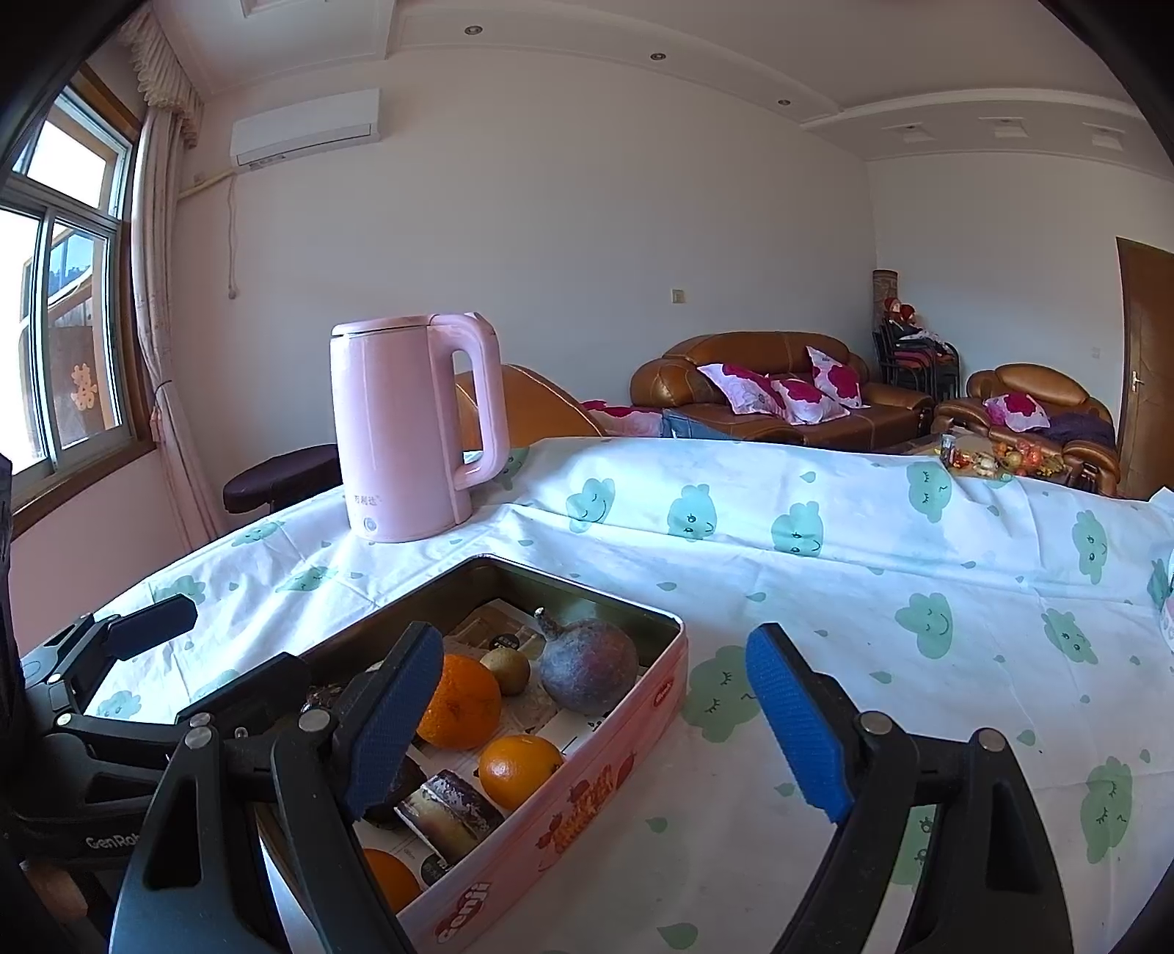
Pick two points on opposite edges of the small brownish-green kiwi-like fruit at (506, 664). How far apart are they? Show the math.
Physical span ≈ 2.6 cm
Edges: (496, 648), (524, 691)
Apparent span = √((524 - 496)² + (691 - 648)²) = 51 px
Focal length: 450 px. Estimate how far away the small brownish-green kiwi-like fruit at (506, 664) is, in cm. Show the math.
Depth = focal length × physical span / apparent span = 450 × 2.6 / 51 = 22.9 cm
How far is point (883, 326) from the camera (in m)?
3.04
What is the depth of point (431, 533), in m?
0.42
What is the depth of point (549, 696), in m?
0.20
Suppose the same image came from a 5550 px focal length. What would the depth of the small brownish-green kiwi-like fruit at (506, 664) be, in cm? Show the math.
Depth = focal length × physical span / apparent span = 5550 × 2.6 / 51 = 282.9 cm
